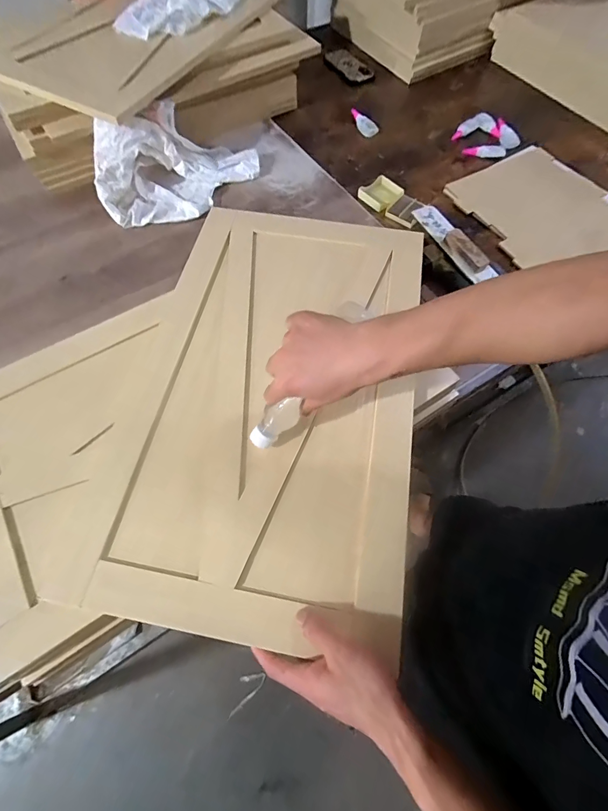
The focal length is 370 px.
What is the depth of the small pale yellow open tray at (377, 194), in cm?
80.9
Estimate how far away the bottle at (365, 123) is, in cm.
91.8
